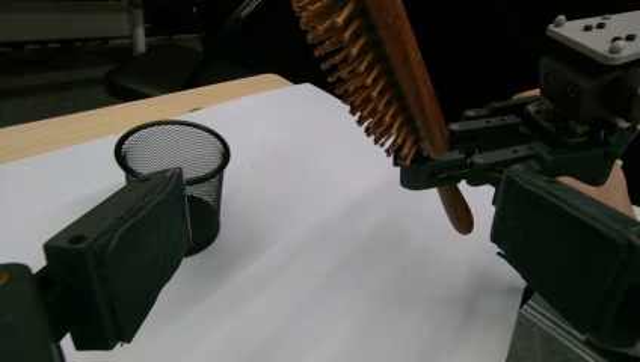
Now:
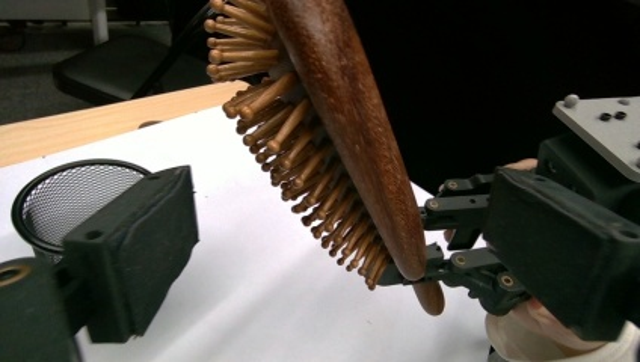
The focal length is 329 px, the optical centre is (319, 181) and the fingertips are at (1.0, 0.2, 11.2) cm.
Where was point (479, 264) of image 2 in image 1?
[495, 160]
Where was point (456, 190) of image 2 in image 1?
[474, 116]
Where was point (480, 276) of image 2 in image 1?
[497, 170]
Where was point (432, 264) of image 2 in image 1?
[456, 165]
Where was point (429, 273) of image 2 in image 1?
[454, 171]
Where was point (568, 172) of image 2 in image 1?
[562, 78]
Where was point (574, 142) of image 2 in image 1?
[565, 53]
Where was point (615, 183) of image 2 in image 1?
[599, 75]
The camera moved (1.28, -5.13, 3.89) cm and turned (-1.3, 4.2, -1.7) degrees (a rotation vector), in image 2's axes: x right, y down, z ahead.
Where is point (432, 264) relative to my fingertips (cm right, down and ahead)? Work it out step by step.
Same point in image 1: (456, 165)
Lens distortion: small
Without the rotation = (456, 165) rotated by (1.3, -4.2, 1.7) degrees = (429, 162)
Parallax in y = 162 − 264 = -102 px
Pixels from centre = 162 − 181 = -19 px
Depth = (focal length × move down − pixels from centre × move ahead) ÷ parallax = (329 × (-5.13) − (-19) × 3.89) ÷ (-102) = (-1687.77 − (-73.91)) ÷ (-102) = -1613.86 ÷ (-102) = 15.8 cm
Right of the camera = (x − centre x) × depth ÷ focal length = (432 − 319) × 15.8 ÷ 329 = 5.4 cm
Down from the camera = (y − centre y) × depth ÷ focal length = (264 − 181) × 15.8 ÷ 329 = 4.0 cm
From the fingertips = (right, down, depth) − fingertips = (5.4, 4.0, 15.8) − (1.0, 0.2, 11.2) = (4.4, 3.8, 4.6) cm
Between the fingers? no
